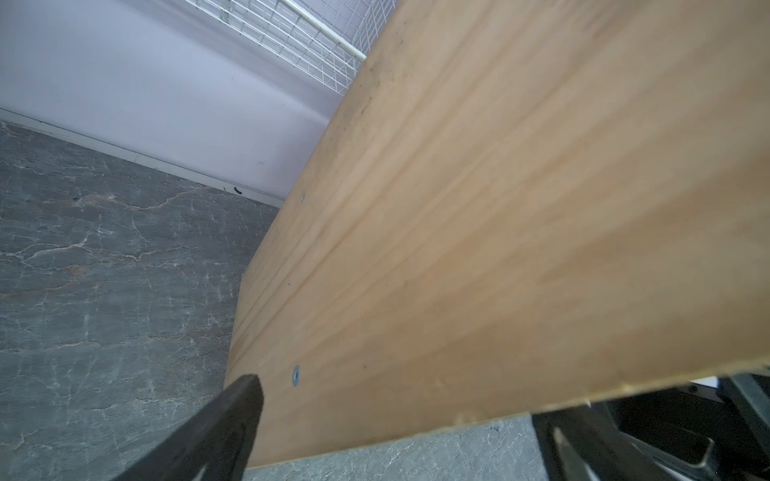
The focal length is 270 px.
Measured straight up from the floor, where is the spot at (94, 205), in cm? 0.0
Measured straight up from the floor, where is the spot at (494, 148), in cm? 35.2
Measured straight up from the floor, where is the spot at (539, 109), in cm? 36.6
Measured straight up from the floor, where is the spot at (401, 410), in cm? 28.9
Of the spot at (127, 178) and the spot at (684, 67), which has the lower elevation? spot at (127, 178)
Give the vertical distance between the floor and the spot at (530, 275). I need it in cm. 34.5
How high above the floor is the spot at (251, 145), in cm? 6.5
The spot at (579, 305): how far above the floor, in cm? 35.2
